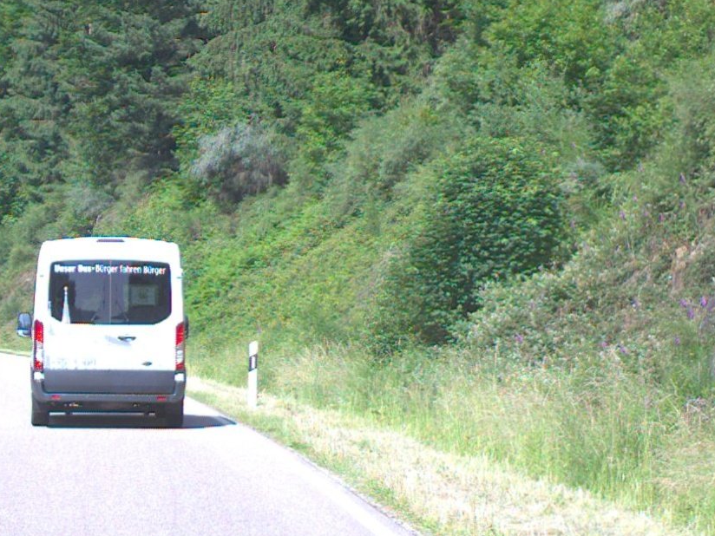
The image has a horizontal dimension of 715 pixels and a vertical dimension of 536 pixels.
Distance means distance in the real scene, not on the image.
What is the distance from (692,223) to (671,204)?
720 mm

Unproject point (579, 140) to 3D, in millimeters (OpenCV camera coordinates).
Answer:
(4458, -2542, 60320)

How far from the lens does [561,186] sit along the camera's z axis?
52.0 m

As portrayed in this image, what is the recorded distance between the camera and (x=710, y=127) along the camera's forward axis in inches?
1908

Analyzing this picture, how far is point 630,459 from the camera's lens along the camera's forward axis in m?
25.7

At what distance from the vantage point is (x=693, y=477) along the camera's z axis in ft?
73.8

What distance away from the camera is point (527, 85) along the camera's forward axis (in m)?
65.4

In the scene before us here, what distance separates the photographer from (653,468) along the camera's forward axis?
78.5ft

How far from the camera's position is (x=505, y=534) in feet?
64.3

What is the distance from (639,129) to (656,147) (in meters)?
0.98

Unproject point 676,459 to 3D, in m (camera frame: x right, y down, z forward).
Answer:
(2.55, 1.52, 23.93)

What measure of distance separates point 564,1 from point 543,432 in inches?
1633

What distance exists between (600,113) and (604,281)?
55.6 feet

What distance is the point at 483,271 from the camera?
51885mm

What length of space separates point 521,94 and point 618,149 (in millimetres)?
11261

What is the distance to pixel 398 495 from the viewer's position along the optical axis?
24836 mm

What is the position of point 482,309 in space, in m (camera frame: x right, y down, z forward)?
(2.17, 0.72, 51.84)
